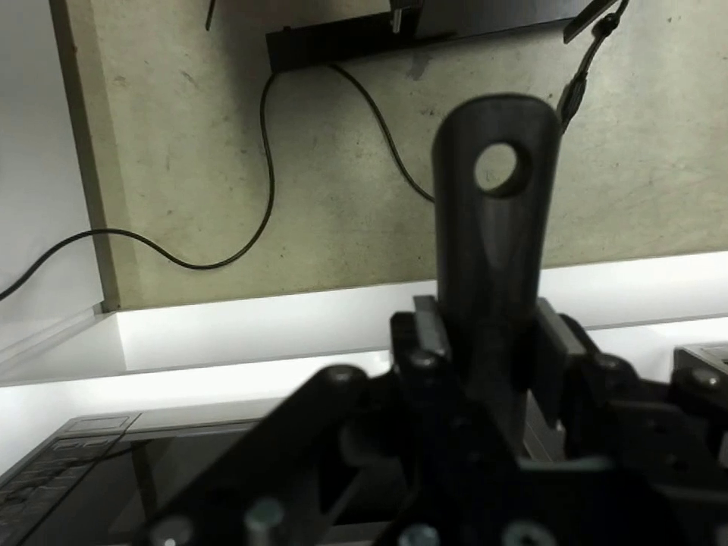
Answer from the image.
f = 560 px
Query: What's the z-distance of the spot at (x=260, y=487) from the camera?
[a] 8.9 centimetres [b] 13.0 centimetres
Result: a
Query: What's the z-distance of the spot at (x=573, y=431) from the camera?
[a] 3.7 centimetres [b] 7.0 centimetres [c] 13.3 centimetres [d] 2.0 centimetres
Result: c
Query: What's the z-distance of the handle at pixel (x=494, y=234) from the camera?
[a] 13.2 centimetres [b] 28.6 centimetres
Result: a
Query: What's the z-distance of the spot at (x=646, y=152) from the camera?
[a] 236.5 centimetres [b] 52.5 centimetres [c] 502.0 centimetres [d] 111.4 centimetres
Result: d
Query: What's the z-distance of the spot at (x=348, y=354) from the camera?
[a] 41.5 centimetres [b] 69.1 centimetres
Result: b
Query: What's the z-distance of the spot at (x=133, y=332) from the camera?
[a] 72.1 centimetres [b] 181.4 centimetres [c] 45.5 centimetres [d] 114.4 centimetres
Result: d
